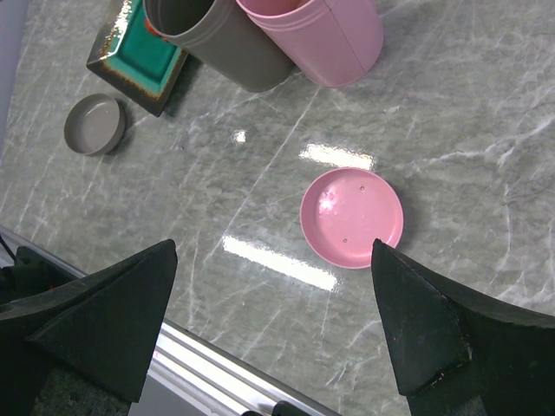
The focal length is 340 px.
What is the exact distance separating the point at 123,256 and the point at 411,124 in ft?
1.571

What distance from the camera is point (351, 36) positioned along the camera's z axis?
324 millimetres

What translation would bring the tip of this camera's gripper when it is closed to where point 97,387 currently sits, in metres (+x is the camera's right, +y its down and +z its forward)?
(-0.044, 0.029, -0.061)

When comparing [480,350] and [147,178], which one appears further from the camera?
[147,178]

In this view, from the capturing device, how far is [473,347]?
0.068 m

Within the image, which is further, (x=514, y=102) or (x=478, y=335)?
(x=514, y=102)

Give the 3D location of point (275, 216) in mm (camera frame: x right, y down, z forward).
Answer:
(-11, 13, 441)

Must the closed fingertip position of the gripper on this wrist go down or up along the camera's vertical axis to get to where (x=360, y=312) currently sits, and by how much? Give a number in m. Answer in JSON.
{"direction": "down", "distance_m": 0.103}

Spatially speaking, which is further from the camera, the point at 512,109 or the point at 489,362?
the point at 512,109

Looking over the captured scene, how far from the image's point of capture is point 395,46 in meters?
0.384

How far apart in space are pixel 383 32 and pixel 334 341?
1.195ft

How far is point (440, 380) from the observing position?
3.25 inches

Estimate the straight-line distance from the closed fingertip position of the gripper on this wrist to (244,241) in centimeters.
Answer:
31.5

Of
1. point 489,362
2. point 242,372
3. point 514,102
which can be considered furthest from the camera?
point 242,372

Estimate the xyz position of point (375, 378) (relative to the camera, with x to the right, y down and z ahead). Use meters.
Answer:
(0.102, 0.192, 0.378)

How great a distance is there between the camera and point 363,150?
1.295 ft

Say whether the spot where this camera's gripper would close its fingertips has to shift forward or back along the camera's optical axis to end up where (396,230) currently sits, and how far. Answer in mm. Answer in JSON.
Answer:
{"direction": "forward", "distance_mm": 209}

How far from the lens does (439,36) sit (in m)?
0.364

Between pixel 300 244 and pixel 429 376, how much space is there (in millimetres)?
337

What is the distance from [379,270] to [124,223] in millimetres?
523

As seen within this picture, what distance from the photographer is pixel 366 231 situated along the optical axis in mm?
381

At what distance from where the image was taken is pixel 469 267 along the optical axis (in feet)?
1.124

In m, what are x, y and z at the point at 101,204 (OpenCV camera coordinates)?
(-0.317, -0.002, 0.589)

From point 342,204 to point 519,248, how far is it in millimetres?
178

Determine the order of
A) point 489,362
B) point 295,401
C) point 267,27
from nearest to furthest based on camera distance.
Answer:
point 489,362 → point 267,27 → point 295,401

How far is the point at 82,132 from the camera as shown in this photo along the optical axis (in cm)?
58.9

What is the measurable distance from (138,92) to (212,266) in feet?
0.982
